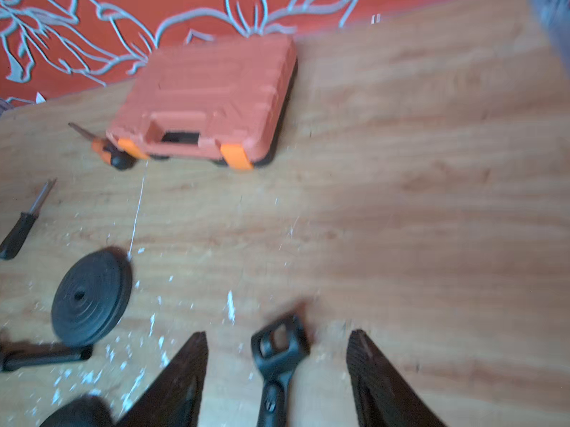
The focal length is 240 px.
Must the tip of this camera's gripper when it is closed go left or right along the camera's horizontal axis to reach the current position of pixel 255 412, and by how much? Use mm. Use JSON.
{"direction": "left", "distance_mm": 26}

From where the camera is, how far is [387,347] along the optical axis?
22.1 cm

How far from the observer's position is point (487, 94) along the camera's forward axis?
0.940 feet

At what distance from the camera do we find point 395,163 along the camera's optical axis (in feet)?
0.931

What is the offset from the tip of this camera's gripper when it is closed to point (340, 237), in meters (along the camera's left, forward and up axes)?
(-0.063, 0.172, 0.025)

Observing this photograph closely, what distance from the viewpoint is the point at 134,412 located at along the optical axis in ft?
0.199

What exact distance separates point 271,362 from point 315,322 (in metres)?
0.056

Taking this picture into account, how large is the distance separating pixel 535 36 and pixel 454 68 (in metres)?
0.095

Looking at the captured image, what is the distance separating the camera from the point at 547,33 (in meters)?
0.296

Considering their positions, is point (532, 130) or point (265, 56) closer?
point (532, 130)

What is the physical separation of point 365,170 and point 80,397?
0.415 metres

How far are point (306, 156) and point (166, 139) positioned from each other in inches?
8.41

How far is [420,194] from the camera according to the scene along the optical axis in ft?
0.865

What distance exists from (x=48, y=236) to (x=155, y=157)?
22.3cm

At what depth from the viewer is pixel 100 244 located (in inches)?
13.93

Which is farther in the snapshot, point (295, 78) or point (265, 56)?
point (295, 78)

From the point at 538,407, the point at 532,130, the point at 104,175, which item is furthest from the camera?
the point at 104,175

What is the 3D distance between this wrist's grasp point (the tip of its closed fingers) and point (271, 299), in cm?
17.1

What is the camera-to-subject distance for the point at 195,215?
32.9 cm

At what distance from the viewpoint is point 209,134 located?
0.296 m

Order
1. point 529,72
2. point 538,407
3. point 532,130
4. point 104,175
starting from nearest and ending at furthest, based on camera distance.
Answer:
point 538,407, point 532,130, point 529,72, point 104,175

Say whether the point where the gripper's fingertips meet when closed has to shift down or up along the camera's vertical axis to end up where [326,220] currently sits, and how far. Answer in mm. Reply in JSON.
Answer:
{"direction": "up", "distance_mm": 41}

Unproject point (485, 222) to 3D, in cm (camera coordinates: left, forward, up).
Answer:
(-19.5, 23.8, -0.8)

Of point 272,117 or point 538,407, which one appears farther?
point 272,117

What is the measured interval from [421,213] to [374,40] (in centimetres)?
27.2

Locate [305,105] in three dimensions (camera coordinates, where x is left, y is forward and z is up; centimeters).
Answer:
(-3.0, 35.1, 14.9)

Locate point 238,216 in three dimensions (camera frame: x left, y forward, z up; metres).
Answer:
(0.061, 0.311, -0.003)
